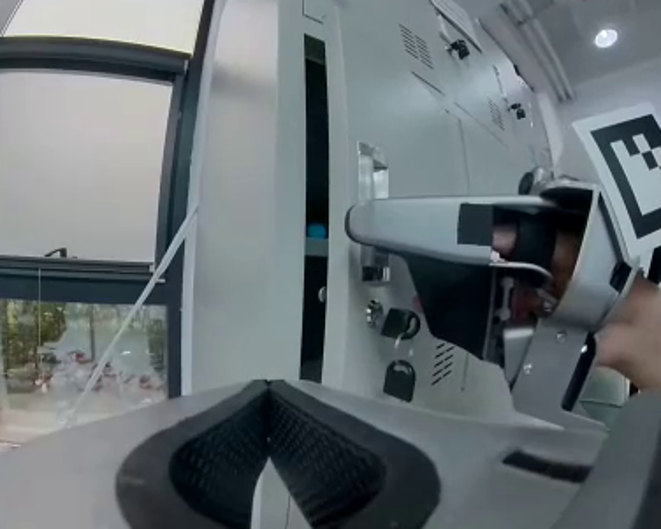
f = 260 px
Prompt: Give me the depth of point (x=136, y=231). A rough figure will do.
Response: 0.78 m.

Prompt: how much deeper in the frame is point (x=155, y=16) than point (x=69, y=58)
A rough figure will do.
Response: 0.20 m.

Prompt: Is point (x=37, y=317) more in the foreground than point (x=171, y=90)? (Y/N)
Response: Y.

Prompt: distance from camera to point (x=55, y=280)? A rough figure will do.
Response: 0.52 m.

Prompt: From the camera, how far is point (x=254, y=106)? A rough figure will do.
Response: 0.25 m.

